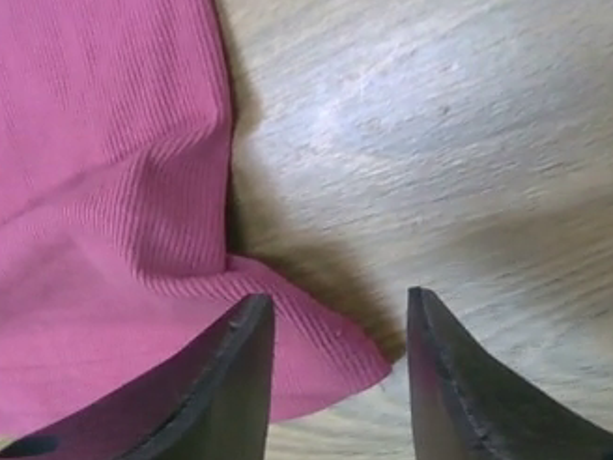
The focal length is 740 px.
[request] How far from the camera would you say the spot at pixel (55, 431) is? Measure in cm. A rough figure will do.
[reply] roughly 8 cm
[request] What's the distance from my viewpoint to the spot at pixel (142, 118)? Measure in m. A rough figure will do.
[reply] roughly 0.22 m
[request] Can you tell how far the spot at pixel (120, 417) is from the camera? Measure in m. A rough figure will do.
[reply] roughly 0.09 m
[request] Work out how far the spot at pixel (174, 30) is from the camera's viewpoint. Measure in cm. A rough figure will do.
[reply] roughly 21 cm
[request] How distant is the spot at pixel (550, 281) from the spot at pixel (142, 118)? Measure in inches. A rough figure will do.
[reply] roughly 5 in
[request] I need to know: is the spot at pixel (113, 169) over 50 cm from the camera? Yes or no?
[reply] no
